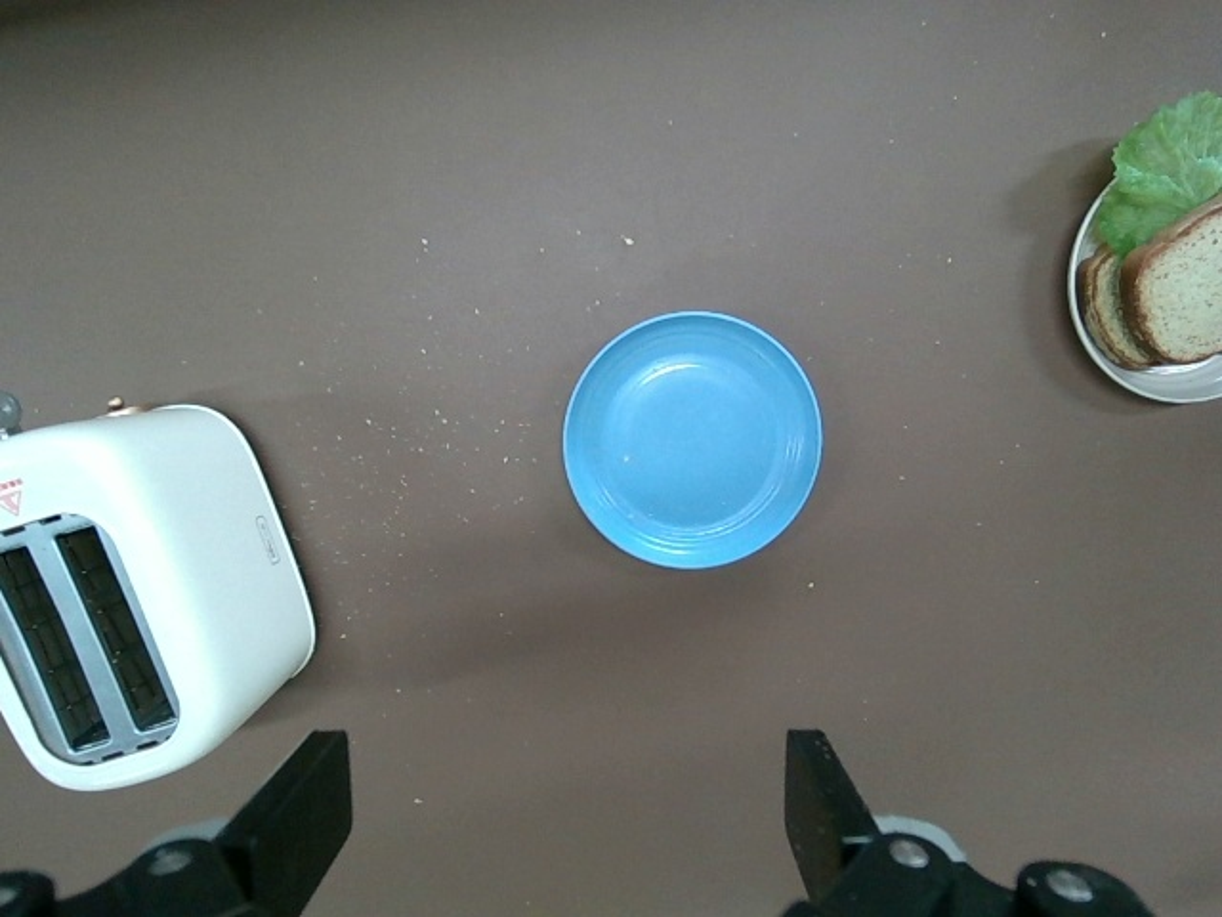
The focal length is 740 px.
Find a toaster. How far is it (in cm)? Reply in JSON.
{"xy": [155, 602], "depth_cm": 42.9}
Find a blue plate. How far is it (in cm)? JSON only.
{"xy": [694, 430], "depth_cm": 58.1}
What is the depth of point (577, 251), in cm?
56.4
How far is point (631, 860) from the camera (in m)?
0.641
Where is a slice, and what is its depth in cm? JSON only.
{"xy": [1169, 276], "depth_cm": 53.4}
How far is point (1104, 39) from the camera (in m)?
0.551
